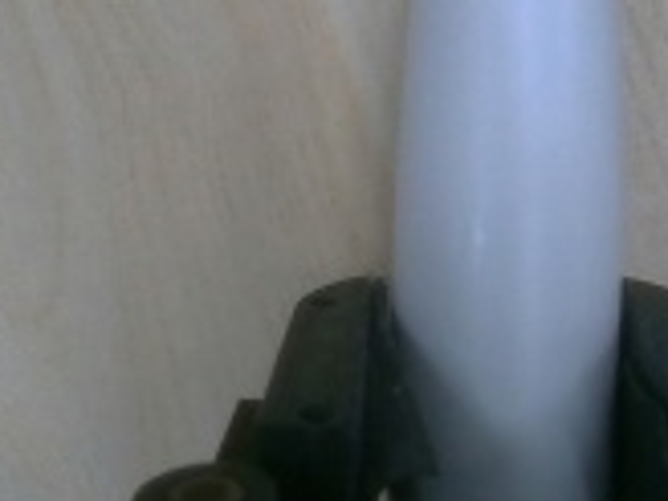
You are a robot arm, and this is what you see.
Q: When you look at this photo, can you tell me which of the two, the spot at pixel [63, 307] or the spot at pixel [470, 152], is positioned farther away from the camera that took it?
[A] the spot at pixel [470, 152] [B] the spot at pixel [63, 307]
A: B
Q: how far apart the white electric toothbrush near [507, 270] and the spot at pixel [59, 490]
[A] 7cm [B] 14cm
A: A
Q: Would the spot at pixel [59, 490] be farther from the viewpoint than the spot at pixel [617, 266]?
[A] Yes [B] No
A: A
Q: Of the two, the spot at pixel [38, 136] and the white electric toothbrush near [507, 270], which is closest to the camera?
[A] the spot at pixel [38, 136] [B] the white electric toothbrush near [507, 270]
A: B
Q: What is the distance between the spot at pixel [617, 266] and the spot at pixel [478, 413], measured point to point, in cm?
A: 2cm
Q: Can you tell how far the spot at pixel [380, 189] is from the camera?
[A] 11cm [B] 2cm [C] 5cm
A: A
Q: what depth is the spot at pixel [478, 413] at
[A] 4cm [B] 6cm [C] 8cm [D] 3cm
A: C
